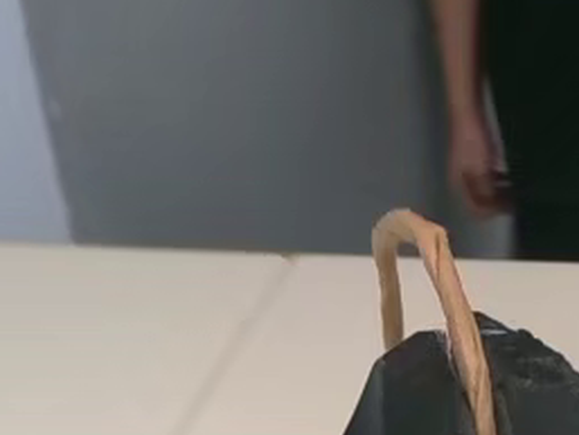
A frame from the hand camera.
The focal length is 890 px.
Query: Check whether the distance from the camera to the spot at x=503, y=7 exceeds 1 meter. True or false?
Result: False
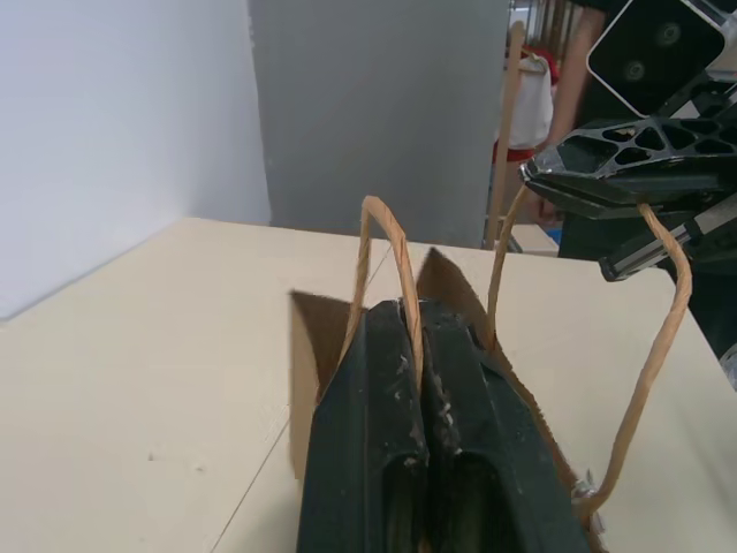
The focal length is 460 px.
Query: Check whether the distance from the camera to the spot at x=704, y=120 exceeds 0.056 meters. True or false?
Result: True
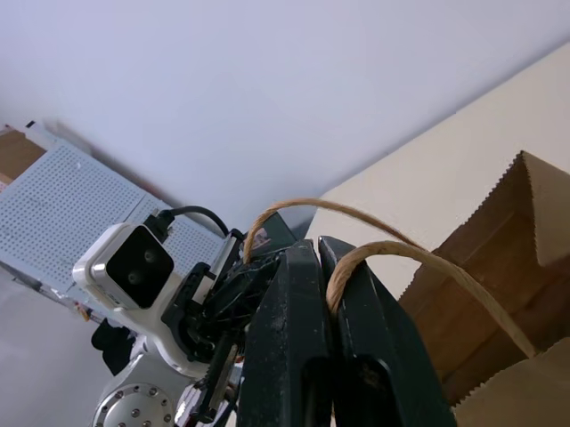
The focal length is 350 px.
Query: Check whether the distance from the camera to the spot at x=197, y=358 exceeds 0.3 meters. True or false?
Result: False
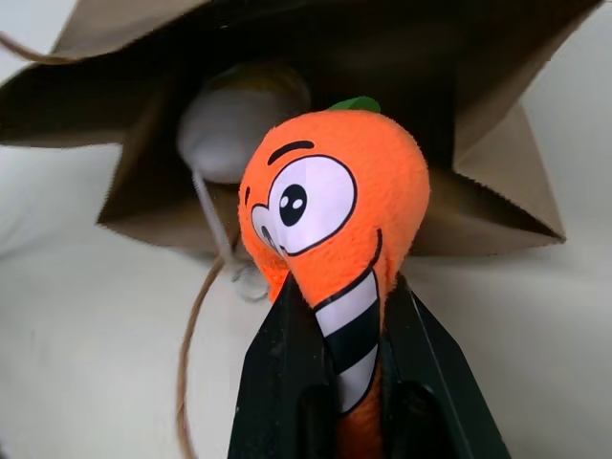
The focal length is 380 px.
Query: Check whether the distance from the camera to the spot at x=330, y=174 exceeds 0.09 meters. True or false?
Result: False
